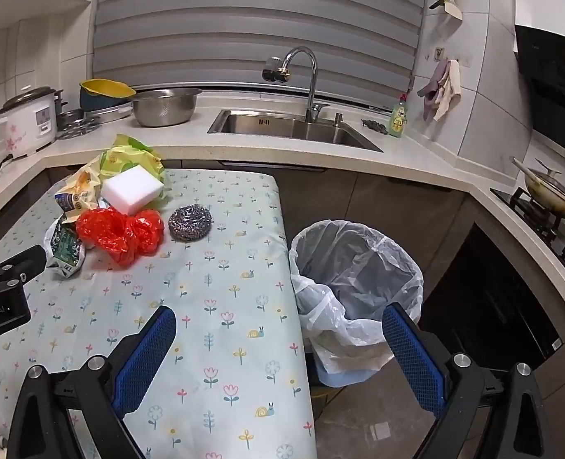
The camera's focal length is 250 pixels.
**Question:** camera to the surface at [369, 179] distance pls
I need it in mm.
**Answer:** 737 mm

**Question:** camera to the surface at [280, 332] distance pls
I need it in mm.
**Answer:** 290 mm

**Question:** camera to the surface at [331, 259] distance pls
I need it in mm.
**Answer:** 540 mm

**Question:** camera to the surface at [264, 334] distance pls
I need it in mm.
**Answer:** 285 mm

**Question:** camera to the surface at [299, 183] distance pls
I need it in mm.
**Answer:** 723 mm

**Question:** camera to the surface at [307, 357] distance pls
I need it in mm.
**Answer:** 355 mm

